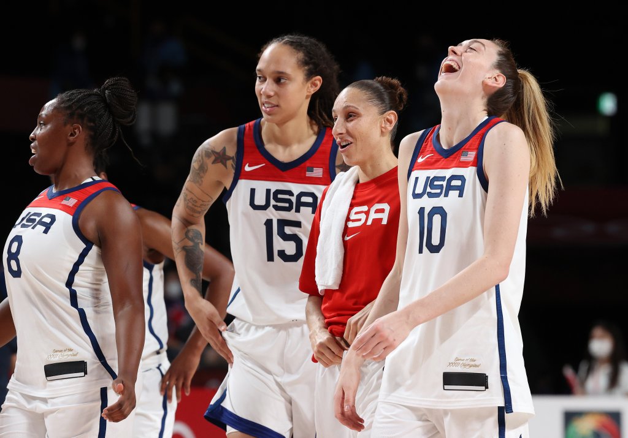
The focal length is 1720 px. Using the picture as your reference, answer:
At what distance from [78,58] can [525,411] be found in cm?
1752

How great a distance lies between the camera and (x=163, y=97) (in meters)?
22.5

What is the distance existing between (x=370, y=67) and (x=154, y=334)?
13.8 metres

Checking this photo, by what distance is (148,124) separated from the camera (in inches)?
883

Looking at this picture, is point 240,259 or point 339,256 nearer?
point 339,256

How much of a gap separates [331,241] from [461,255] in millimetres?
1217

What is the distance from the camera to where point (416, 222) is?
5.98 metres

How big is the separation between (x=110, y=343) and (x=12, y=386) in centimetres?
43

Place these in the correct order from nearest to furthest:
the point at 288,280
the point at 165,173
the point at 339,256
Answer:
the point at 339,256, the point at 288,280, the point at 165,173

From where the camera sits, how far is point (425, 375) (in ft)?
18.8

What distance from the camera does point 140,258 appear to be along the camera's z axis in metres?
7.14

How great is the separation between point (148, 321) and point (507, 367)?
3.76m

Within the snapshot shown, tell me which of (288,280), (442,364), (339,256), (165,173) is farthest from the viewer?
(165,173)

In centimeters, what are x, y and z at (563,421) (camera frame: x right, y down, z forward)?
(176, 143, 1212)

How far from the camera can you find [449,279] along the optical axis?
5719mm

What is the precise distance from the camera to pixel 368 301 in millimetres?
6738

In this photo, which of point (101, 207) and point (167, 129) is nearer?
point (101, 207)

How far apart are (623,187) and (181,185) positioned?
5834 mm

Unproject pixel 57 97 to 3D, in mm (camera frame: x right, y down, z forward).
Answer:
(-1112, -527, 7480)

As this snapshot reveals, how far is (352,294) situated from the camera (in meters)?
6.80

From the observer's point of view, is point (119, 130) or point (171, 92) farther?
point (171, 92)

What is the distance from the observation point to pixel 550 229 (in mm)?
22828

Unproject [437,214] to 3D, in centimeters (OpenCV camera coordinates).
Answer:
(42, -1, 584)
